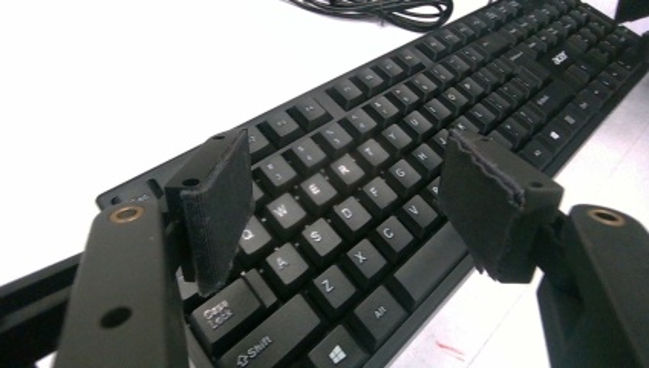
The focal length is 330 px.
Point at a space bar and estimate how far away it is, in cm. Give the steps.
Position in the image: (423, 272)
Opposite edges: (415, 254), (441, 280)
Apparent size = sqrt((441 - 415)**2 + (280 - 254)**2) = 37 px
True size ~ 1.6 cm
Distance from the camera = focal length * true size / apparent size = 330 * 1.6 / 37 = 14.3 cm
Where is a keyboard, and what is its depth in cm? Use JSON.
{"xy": [352, 264], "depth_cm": 14.1}
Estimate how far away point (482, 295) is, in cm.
16.4
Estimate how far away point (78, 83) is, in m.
0.189
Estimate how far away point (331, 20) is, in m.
0.266
